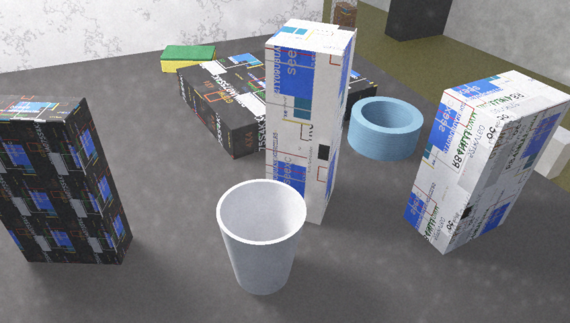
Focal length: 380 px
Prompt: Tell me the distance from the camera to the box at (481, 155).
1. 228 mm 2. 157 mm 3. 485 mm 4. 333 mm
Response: 4.

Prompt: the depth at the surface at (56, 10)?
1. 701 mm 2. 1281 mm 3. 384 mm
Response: 1.

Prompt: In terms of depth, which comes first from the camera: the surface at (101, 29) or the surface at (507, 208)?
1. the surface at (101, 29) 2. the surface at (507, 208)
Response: 2.

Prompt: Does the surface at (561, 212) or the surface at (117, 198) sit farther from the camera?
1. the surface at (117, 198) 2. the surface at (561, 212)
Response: 2.

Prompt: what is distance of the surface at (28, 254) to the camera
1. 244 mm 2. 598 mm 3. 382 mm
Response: 3.

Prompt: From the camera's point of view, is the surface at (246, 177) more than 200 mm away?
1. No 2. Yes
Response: 2.

